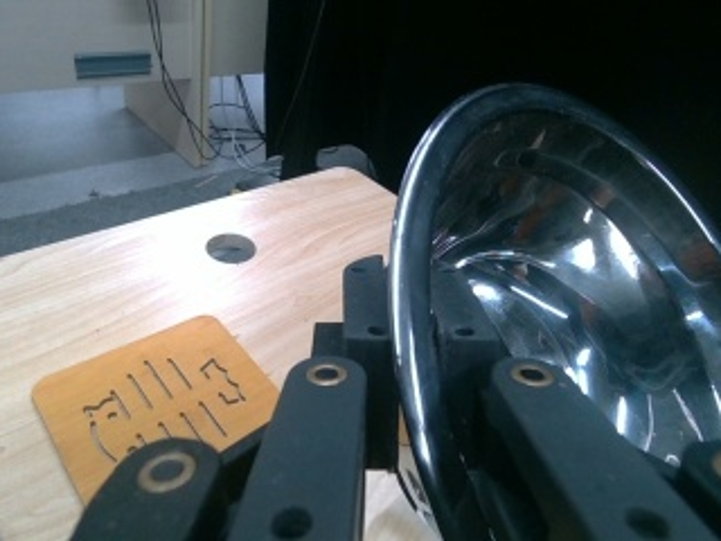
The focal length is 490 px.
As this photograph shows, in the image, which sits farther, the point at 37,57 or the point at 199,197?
the point at 199,197

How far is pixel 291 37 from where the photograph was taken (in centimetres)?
135.5

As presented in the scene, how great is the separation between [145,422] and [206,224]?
0.795ft

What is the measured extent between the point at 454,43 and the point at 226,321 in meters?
1.206

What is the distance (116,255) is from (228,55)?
1.352 metres

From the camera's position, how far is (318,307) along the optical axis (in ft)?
1.481

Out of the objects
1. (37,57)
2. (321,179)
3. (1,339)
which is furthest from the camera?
(37,57)

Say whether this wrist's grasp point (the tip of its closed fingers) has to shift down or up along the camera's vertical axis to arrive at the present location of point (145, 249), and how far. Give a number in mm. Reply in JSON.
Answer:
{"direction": "up", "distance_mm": 28}

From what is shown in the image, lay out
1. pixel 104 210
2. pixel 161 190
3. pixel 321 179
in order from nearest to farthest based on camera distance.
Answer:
pixel 321 179, pixel 104 210, pixel 161 190

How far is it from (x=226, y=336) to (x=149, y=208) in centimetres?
124.9

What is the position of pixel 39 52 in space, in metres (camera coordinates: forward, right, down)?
(1.218, -0.822, -0.556)

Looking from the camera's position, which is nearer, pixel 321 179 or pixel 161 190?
pixel 321 179

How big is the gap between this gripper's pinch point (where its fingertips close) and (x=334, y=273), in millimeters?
381

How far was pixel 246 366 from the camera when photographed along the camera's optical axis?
376 millimetres

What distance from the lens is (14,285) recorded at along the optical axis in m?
0.393

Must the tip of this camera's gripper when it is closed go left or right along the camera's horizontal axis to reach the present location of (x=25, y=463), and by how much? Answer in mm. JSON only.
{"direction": "left", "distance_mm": 210}

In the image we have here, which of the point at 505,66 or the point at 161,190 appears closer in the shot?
the point at 505,66

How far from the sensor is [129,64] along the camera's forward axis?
1386 millimetres

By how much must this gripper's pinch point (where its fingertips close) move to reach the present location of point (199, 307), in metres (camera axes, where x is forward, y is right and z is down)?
(0.305, -0.146, 0.025)

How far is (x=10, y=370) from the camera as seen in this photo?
333 mm

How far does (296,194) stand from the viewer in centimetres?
59.6

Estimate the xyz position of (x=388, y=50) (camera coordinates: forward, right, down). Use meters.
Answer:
(1.526, 0.087, -0.687)

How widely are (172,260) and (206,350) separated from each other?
0.121 meters

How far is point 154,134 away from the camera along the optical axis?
1863 millimetres

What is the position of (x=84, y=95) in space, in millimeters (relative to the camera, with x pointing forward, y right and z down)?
(1990, -1149, -727)

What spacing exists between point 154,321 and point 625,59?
1081mm

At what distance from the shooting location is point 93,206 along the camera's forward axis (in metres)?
1.438
